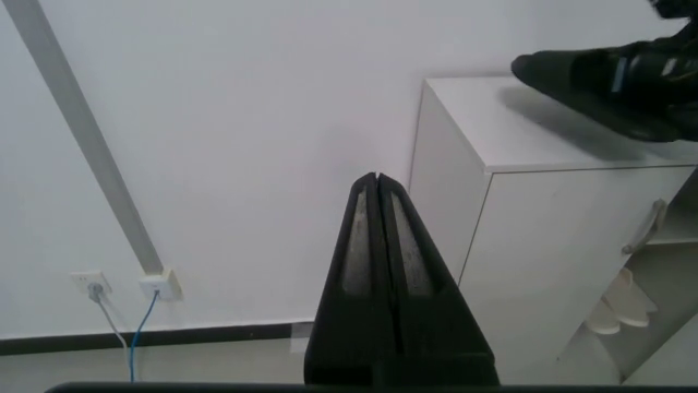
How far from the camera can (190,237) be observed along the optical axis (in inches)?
29.60

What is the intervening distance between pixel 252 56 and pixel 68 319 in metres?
0.848

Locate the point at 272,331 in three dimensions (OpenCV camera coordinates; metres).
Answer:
(-0.205, 0.352, 0.970)

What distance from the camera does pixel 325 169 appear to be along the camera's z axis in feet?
2.214

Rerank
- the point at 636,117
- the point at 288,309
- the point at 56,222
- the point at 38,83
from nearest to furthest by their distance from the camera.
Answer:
the point at 636,117 < the point at 38,83 < the point at 56,222 < the point at 288,309

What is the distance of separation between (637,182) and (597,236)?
8.3 centimetres

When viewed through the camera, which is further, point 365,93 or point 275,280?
point 275,280

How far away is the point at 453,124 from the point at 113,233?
694 mm

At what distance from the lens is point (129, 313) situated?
2.956ft

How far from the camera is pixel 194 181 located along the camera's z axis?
66.7 cm

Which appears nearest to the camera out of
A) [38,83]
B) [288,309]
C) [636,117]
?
[636,117]

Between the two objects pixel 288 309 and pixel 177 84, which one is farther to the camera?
pixel 288 309

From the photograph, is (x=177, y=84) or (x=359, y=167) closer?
(x=177, y=84)

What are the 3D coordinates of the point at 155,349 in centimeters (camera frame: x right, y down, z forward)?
(-52.7, 40.7, 97.6)

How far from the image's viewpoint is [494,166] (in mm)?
365

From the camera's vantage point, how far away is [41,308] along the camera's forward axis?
2.866ft

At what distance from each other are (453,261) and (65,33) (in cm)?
62.8

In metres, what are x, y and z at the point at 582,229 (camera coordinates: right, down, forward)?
(0.288, 0.035, 0.436)

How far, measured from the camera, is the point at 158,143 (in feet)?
2.015

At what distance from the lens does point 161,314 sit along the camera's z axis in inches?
35.87

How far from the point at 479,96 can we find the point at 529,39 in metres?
0.152

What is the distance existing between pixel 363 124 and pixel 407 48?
5.55 inches

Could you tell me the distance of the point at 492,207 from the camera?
1.293 feet
